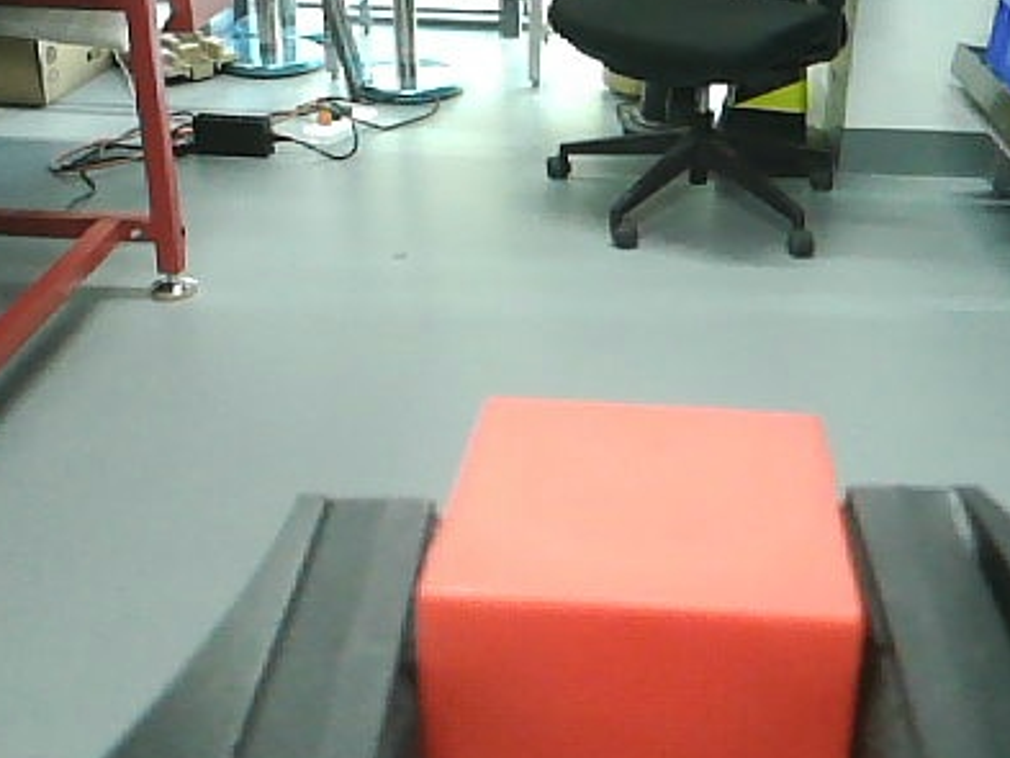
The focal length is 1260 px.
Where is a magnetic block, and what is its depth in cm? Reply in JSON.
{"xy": [643, 617], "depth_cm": 8.7}
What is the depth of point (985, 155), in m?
2.903
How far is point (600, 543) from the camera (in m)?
0.092
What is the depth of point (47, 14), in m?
2.106
